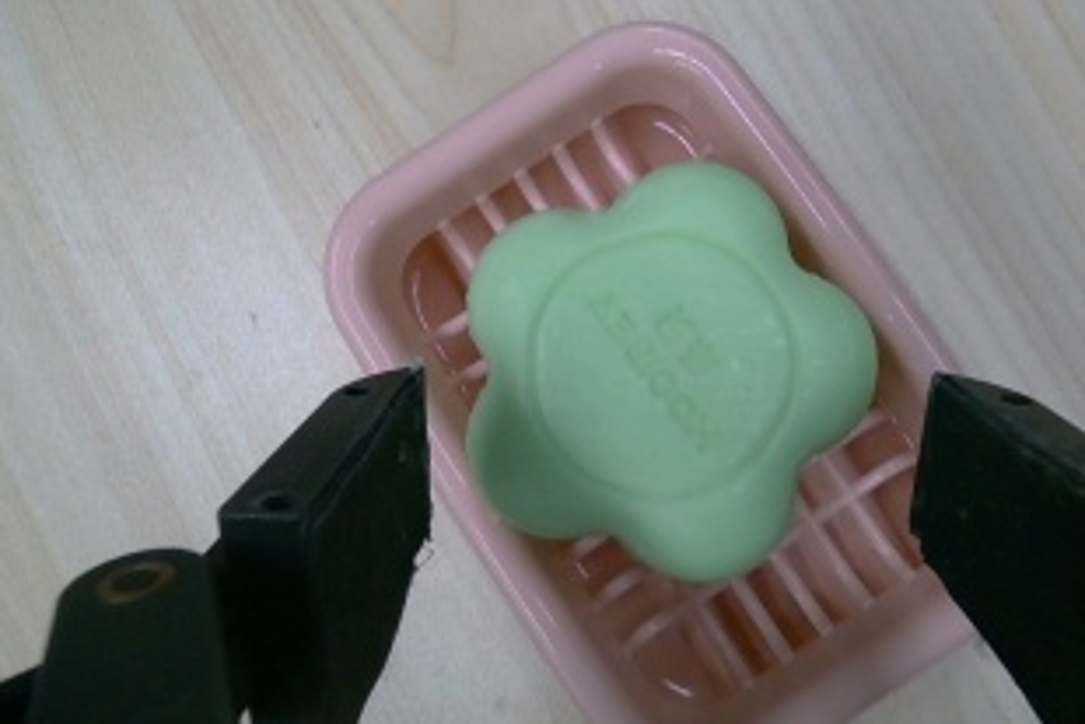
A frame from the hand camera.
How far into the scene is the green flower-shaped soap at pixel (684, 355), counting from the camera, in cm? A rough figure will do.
11 cm
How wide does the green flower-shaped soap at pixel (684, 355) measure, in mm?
58 mm
